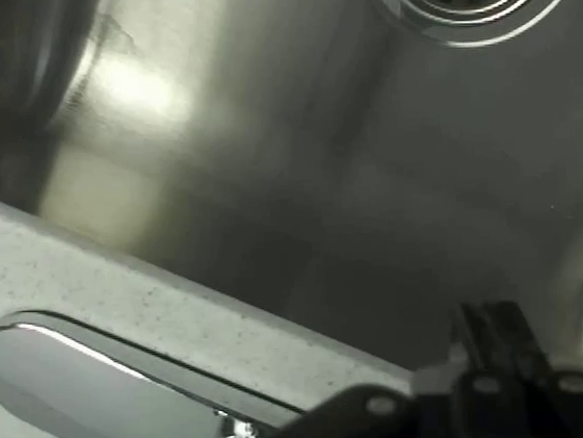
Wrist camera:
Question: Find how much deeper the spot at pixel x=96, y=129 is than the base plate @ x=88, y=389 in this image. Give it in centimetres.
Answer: 10.1 centimeters.

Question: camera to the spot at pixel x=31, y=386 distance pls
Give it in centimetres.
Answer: 34.3 centimeters.

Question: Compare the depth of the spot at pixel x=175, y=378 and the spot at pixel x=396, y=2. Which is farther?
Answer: The spot at pixel x=396, y=2.

